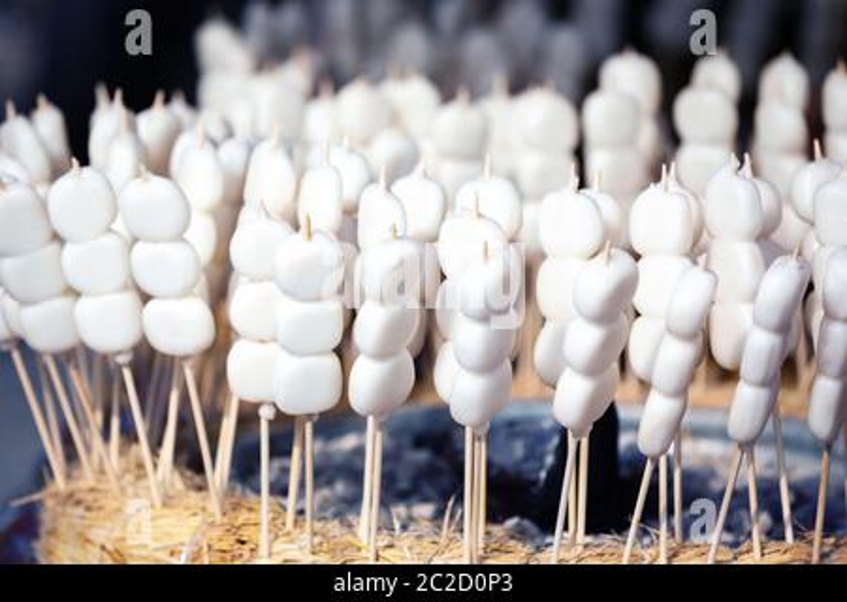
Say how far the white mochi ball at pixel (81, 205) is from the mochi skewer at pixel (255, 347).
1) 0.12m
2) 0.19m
1)
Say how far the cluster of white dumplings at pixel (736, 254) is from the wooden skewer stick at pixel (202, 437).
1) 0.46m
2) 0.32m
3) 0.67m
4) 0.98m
2)
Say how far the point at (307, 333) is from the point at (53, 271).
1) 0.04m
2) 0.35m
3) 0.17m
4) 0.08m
3)
